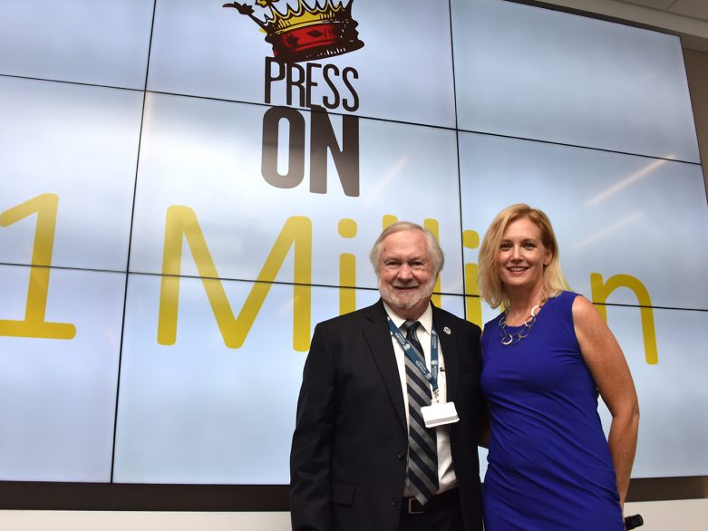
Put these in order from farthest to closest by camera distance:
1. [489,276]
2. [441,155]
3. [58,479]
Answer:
[441,155] → [58,479] → [489,276]

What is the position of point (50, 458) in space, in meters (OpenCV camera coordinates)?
(-1.18, 0.75, 2.38)

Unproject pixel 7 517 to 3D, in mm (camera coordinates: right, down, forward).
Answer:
(-1323, 965, 2338)

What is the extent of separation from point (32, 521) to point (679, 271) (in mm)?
3302

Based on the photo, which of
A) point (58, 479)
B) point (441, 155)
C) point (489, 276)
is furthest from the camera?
point (441, 155)

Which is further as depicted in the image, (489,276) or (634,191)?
(634,191)

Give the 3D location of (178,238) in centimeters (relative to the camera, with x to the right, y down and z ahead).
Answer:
(-77, -12, 265)

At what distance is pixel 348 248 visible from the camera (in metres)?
2.81

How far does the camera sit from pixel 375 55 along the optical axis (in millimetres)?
3080

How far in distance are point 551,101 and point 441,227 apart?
105 cm

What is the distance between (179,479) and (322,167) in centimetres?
151

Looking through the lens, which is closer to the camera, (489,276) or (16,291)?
(489,276)

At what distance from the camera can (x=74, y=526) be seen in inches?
93.5

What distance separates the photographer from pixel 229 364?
2584 millimetres

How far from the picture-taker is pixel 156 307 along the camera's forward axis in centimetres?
257

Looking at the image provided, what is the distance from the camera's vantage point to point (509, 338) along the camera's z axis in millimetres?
1715

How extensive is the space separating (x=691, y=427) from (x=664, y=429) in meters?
0.17

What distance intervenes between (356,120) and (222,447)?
1651 mm

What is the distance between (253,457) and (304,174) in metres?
1.29

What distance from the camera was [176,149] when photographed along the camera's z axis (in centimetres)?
274

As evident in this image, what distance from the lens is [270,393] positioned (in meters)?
2.60

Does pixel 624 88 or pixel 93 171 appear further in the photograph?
pixel 624 88

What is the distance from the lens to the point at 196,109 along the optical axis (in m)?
2.80
